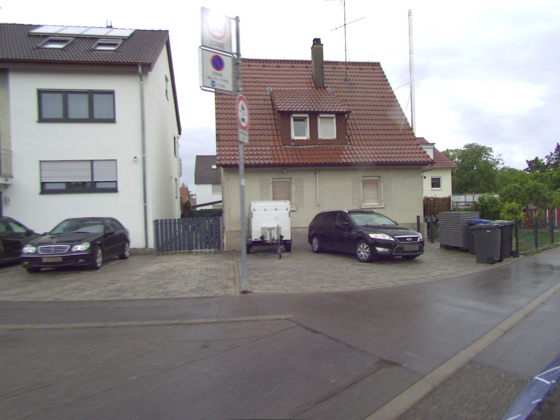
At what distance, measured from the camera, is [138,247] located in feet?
46.0

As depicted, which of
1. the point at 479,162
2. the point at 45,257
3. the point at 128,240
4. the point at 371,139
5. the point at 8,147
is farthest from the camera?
the point at 479,162

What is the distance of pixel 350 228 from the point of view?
10470 mm

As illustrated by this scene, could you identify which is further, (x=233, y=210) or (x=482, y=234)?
(x=233, y=210)

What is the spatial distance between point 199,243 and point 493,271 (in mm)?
13077

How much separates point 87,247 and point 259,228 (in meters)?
5.22

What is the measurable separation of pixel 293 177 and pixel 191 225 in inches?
187

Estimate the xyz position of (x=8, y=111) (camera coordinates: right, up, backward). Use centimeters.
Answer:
(-1054, 370, -1310)

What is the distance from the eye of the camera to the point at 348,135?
16258 millimetres

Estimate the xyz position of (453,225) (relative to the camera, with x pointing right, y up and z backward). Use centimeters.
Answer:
(593, -51, -1214)

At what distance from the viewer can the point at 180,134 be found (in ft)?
84.4

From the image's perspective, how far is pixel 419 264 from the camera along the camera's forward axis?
30.6 feet

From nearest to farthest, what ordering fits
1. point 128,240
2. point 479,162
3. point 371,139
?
point 128,240, point 371,139, point 479,162

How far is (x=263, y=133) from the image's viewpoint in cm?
1570

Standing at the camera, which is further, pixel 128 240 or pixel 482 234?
pixel 128 240

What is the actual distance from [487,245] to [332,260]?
165 inches

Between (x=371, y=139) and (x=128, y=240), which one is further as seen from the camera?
(x=371, y=139)

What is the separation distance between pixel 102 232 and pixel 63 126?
21.6 ft

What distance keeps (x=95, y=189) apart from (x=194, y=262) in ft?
21.8

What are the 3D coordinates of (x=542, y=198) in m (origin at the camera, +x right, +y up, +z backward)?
(17.79, 0.74, -24.22)

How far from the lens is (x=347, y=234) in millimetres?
10549

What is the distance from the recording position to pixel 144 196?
550 inches

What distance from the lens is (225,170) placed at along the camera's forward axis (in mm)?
14484
